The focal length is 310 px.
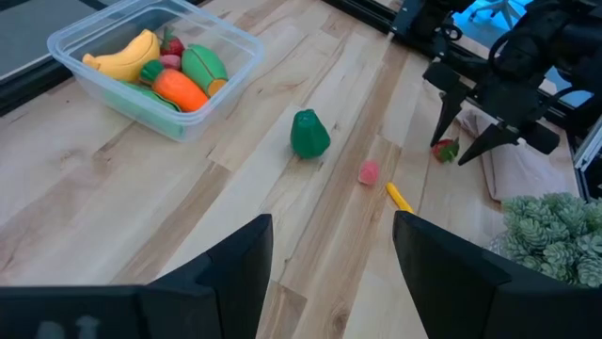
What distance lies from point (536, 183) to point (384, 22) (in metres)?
0.416

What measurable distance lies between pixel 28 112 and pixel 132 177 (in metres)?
0.132

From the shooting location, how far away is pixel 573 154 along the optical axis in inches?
23.10

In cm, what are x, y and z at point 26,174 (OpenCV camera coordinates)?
(-26.0, 0.2, 28.3)

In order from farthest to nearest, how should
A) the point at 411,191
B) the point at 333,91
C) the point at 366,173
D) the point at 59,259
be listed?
the point at 333,91 > the point at 411,191 > the point at 366,173 > the point at 59,259

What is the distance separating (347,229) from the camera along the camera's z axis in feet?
1.149

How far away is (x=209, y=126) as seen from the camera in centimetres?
37.5

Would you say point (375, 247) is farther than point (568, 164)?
No

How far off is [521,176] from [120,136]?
560 millimetres

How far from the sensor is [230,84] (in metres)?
0.328

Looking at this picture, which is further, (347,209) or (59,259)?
(347,209)

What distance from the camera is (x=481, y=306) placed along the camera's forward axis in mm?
61

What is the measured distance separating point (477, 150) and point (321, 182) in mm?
236

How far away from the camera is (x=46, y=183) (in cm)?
28.4

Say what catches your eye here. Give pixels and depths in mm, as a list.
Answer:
- orange carrot [176,88]: 347 mm
- yellow banana [123,56]: 346 mm

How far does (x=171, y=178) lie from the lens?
323 millimetres

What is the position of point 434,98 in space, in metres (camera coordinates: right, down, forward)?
(0.239, -0.136, 0.557)

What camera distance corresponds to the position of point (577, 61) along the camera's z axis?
316 mm
